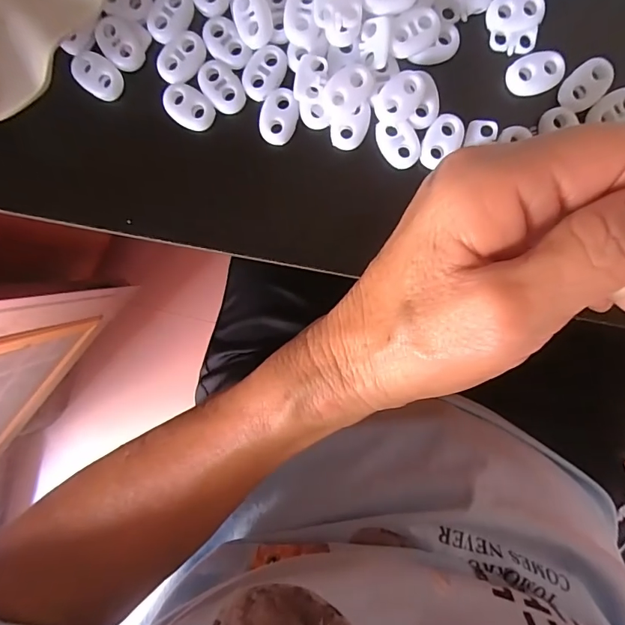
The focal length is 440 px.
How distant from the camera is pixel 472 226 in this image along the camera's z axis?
0.386 feet

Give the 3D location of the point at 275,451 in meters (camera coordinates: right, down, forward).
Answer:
(-0.015, 0.054, 0.171)

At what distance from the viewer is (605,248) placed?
107 mm

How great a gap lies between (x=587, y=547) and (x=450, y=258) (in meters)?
0.24

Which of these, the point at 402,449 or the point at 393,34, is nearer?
the point at 393,34

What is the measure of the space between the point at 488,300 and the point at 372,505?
0.17 meters

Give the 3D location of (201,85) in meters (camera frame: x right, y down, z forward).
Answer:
(-0.046, -0.095, 0.183)

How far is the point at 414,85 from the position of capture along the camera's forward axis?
0.17 m

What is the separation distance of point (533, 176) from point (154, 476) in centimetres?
17.2

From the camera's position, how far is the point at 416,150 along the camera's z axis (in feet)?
0.60

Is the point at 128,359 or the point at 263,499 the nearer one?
the point at 263,499

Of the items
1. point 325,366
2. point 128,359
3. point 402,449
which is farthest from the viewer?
point 128,359

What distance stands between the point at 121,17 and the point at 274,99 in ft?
0.24

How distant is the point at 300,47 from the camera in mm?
180

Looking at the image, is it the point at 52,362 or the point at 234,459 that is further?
the point at 52,362

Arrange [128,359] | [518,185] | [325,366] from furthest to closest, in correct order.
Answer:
1. [128,359]
2. [325,366]
3. [518,185]

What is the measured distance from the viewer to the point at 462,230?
11.9cm

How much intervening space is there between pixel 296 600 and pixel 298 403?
3.22 inches

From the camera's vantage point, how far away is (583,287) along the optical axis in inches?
4.26

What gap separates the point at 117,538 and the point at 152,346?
38.40 inches

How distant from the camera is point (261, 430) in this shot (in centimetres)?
16.1

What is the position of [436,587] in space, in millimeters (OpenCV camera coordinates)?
(53, 118, 188)

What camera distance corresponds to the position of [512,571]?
0.755 feet
